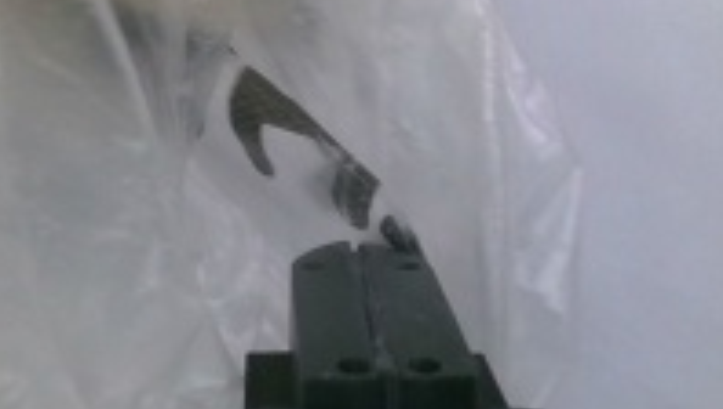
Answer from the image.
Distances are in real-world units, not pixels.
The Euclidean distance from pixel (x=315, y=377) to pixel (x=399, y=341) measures 12 mm.
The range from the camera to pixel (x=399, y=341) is 88 mm.
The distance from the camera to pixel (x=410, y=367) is 84 mm.
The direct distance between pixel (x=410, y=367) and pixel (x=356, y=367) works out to 6 mm.
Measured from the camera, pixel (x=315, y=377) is 81 mm away.
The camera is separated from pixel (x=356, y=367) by 84 mm.
